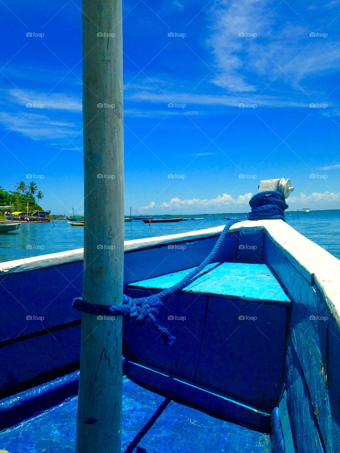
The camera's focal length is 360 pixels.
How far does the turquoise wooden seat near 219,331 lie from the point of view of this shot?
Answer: approximately 1.58 m
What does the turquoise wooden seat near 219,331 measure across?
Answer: approximately 0.74 m
